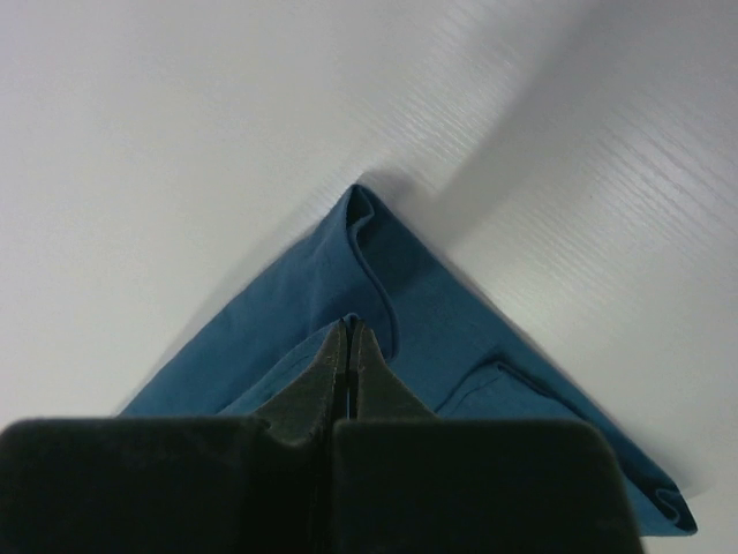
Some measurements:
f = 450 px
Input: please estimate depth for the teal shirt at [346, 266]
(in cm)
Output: 19.4 centimetres.
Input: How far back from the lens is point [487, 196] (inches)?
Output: 7.8 inches.
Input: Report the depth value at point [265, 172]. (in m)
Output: 0.221 metres.
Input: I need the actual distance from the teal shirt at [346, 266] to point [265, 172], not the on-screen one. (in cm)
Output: 6.7 centimetres.
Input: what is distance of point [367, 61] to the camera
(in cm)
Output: 18.9 centimetres.
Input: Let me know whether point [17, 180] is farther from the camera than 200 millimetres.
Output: Yes.
